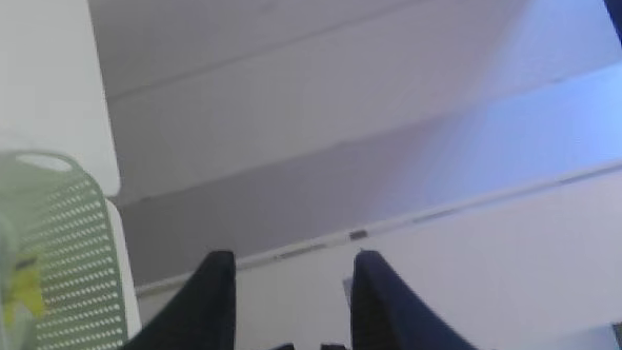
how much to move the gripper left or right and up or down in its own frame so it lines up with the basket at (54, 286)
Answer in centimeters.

22.6 left; 22.5 down

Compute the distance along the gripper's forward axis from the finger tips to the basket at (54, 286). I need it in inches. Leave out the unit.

12.5

